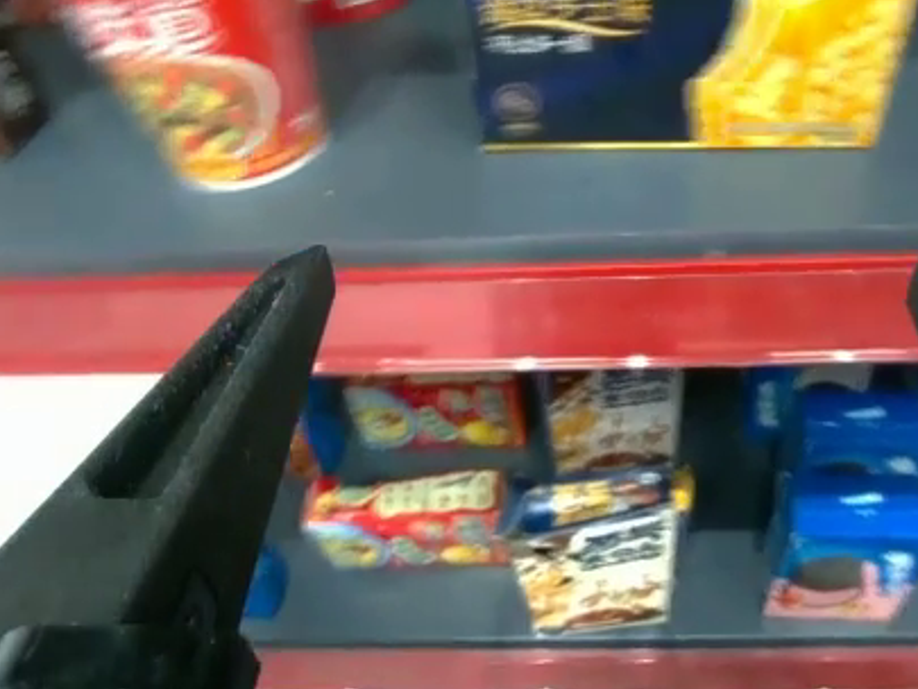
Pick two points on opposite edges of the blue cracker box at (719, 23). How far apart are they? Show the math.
Actual size ≈ 15.5 cm
Edges: (470, 23), (910, 23)
Size in the image = 910 − 470 = 440 px
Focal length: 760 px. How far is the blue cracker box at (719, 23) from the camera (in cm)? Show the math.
Depth = focal length × actual size / size in the image = 760 × 15.5 / 440 = 26.8 cm
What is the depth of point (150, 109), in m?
0.279
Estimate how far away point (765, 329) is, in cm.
27.4
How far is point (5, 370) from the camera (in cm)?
29.8
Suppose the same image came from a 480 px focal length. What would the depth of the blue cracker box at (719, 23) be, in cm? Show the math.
Depth = focal length × actual size / size in the image = 480 × 15.5 / 440 = 16.9 cm
